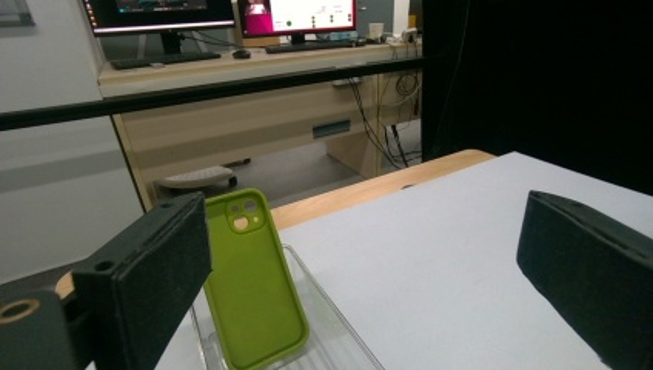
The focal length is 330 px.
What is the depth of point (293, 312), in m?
0.308
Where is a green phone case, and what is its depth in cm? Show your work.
Location: (257, 312)
Edges: (205, 293), (286, 266)
Apparent size = sqrt((286 - 205)^2 + (293 - 266)^2) = 85 px
Physical size: about 7.5 cm
Depth = focal length * physical size / apparent size = 330 * 7.5 / 85 = 29.1 cm
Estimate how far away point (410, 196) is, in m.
0.545
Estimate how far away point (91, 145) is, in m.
1.192
